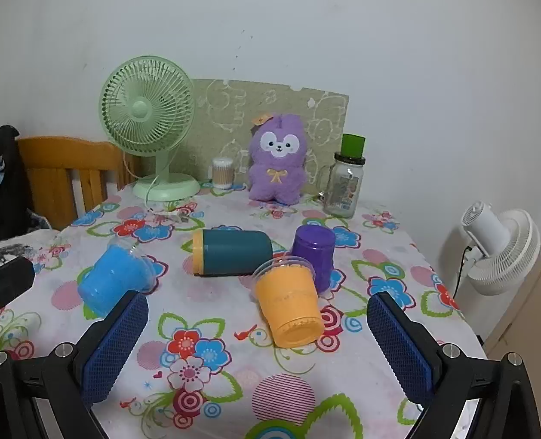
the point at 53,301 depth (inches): 9.6
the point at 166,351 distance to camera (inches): 9.0
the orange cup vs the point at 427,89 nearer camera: orange cup
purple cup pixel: 314,255
